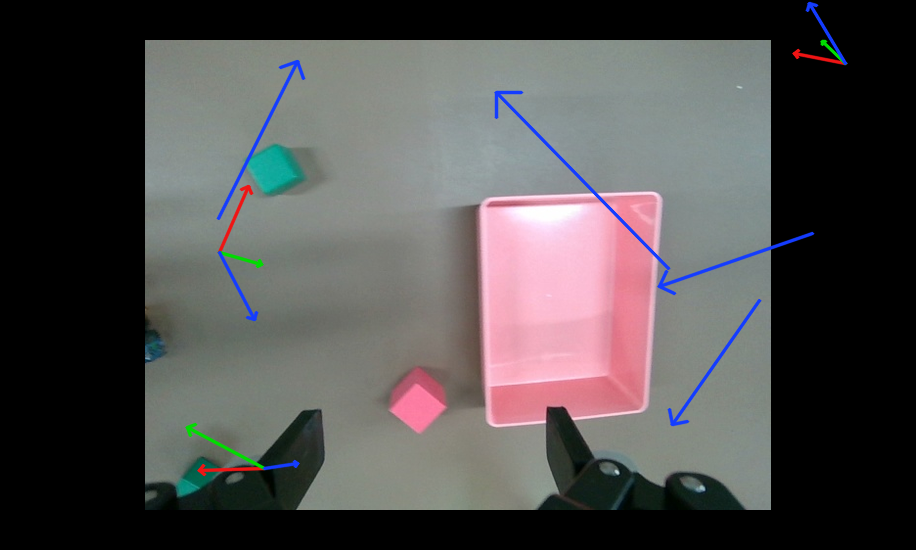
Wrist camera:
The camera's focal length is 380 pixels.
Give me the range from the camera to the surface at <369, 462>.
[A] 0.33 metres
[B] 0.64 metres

B

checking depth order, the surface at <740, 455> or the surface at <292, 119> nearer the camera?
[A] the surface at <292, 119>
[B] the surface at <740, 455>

A

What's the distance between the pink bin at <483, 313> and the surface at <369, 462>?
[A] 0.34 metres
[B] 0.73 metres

A

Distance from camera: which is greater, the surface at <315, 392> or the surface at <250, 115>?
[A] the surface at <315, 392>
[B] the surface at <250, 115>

A

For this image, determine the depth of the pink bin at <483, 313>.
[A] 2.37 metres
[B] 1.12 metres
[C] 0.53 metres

C

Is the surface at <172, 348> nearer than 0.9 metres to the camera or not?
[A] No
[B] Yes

B

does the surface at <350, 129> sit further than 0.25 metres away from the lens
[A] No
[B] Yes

B

